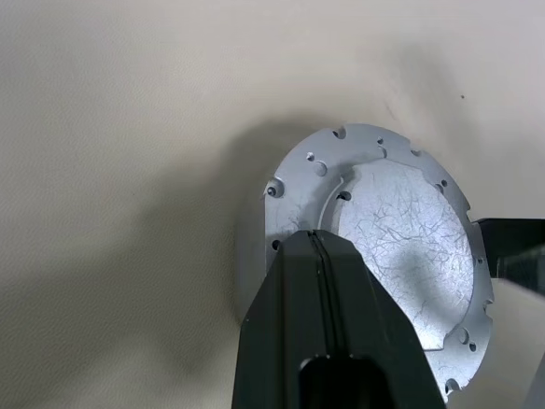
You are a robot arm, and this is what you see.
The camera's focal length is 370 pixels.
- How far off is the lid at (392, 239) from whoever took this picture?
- 0.117 meters
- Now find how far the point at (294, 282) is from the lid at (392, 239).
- 0.060 meters
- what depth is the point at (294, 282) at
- 0.069 meters
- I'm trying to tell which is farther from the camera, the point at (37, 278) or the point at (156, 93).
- The point at (156, 93)
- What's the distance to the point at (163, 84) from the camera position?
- 0.136 meters
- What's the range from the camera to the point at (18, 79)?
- 0.116 meters
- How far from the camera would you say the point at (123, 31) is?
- 0.135 meters
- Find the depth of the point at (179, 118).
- 0.135 meters
